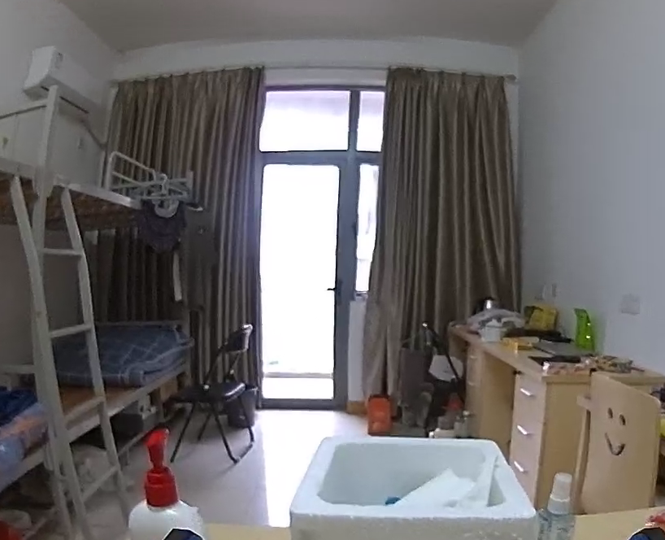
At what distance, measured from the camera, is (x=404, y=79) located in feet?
12.461

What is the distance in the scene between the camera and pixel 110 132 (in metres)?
3.876

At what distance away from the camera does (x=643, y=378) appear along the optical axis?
161.6 cm

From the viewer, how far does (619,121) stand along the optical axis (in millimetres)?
2167

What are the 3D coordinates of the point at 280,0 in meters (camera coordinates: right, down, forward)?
(-0.460, -2.040, 3.366)

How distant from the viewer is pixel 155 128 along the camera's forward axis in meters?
3.862

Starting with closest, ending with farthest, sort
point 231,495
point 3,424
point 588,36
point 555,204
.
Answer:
point 3,424, point 231,495, point 588,36, point 555,204

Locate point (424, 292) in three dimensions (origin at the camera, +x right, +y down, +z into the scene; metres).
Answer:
(0.684, 0.163, 3.697)

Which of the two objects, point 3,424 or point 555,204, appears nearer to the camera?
point 3,424

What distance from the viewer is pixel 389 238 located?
12.262ft

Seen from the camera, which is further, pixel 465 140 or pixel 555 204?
pixel 465 140

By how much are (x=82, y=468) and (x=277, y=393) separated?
6.928 ft

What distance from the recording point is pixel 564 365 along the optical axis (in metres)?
1.740

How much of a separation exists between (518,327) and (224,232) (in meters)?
2.255

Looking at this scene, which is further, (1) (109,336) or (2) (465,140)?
(2) (465,140)

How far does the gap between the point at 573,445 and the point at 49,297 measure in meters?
3.384

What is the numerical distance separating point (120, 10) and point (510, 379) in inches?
149.60

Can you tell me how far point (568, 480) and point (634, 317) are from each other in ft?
6.204

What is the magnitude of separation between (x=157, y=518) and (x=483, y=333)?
261.4 cm

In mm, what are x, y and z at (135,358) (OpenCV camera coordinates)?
(-1294, 509, 3056)

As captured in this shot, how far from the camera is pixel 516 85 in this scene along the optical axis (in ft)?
12.514

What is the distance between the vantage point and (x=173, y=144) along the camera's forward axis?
3.830 metres

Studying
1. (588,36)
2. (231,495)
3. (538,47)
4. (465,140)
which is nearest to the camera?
(231,495)
